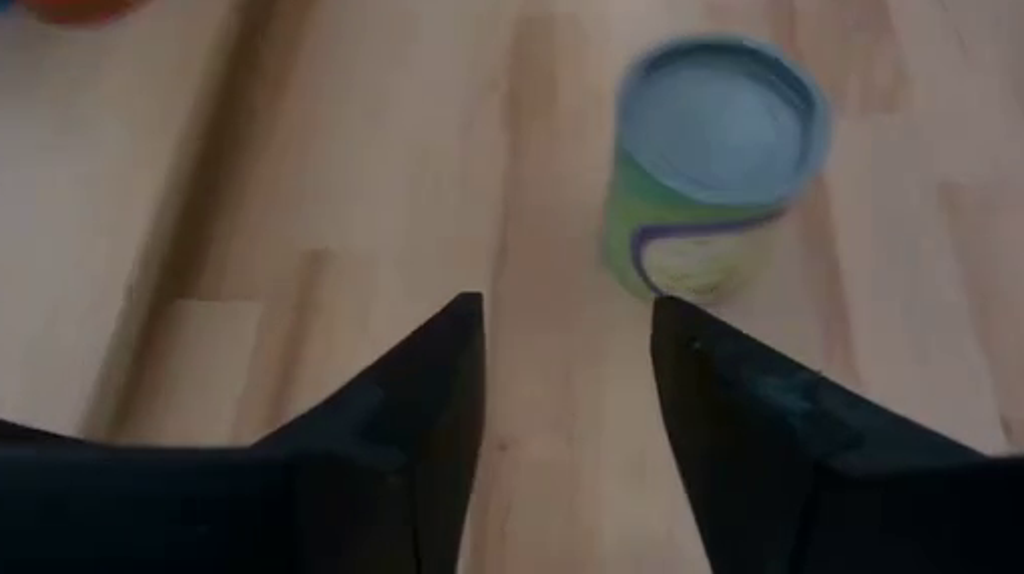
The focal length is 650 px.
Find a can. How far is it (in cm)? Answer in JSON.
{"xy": [721, 109], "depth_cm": 21.0}
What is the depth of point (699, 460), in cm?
8.7
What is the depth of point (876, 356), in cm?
24.4
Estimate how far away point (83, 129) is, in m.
0.260
